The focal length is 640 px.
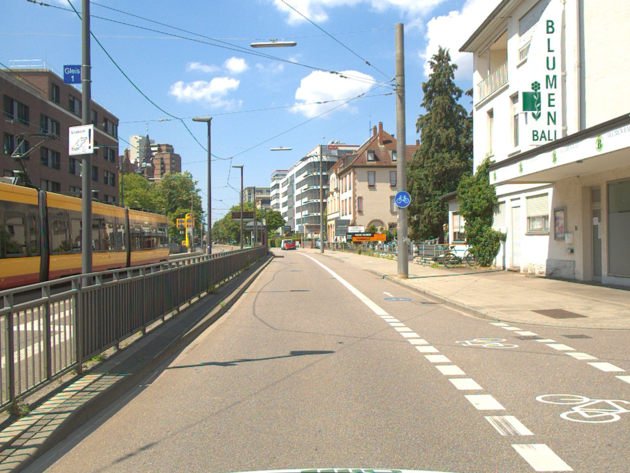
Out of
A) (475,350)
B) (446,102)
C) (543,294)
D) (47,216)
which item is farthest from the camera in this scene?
(446,102)

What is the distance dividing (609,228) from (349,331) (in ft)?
34.9

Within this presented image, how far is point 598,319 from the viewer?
11.5m

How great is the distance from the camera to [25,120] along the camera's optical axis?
185ft

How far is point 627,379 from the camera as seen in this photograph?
653cm

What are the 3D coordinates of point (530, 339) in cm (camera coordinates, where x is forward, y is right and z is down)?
(934, 316, 145)

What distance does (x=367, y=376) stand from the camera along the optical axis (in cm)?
694

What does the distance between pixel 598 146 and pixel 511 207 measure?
12025 mm

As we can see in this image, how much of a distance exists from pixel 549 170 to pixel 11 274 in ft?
51.4

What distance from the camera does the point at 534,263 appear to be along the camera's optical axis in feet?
75.4

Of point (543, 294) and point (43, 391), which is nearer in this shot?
point (43, 391)

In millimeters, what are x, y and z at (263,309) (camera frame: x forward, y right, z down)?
(14107, -1136, 1536)

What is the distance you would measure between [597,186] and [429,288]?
5727 mm

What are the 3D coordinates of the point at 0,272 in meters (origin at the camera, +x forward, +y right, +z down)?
(18.05, -8.90, 0.97)

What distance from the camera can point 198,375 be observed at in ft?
23.2

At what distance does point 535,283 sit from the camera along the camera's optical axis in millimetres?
19251

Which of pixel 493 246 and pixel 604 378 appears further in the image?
pixel 493 246

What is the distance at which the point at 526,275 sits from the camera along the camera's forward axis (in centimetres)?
2212

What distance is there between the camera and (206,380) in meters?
6.83

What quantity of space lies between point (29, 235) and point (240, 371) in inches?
602

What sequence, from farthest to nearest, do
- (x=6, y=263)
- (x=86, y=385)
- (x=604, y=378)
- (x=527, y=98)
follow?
(x=527, y=98) > (x=6, y=263) > (x=604, y=378) > (x=86, y=385)

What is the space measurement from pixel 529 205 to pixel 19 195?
17.5 meters

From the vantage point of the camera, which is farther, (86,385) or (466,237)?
(466,237)
